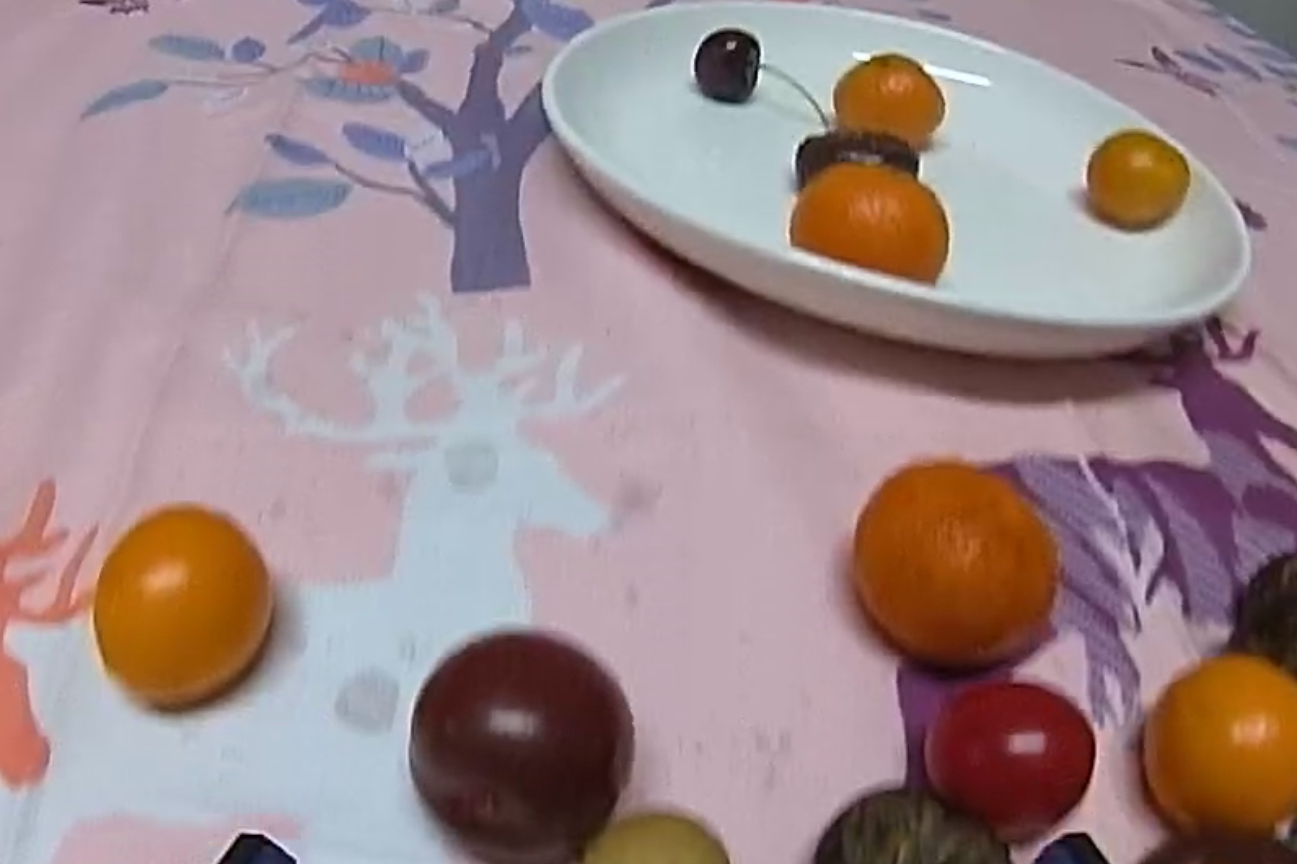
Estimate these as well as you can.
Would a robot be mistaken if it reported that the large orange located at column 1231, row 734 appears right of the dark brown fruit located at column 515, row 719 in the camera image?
No.
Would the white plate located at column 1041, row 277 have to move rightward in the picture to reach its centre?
No.
